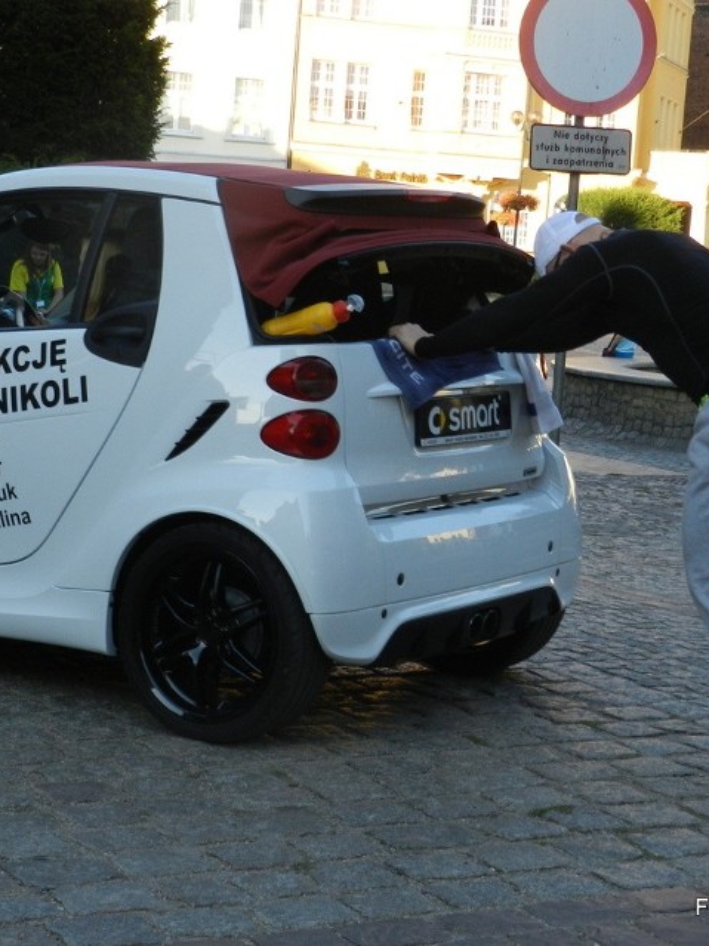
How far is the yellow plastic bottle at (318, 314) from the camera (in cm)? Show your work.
Edges: (263, 333), (364, 302)
Actual size ≈ 31.2 cm
Size in the image = √((364 - 263)² + (333 - 302)²) = 106 px
Focal length ≈ 1970 px
Distance from the camera = focal length × actual size / size in the image = 1970 × 31.2 / 106 = 579.8 cm
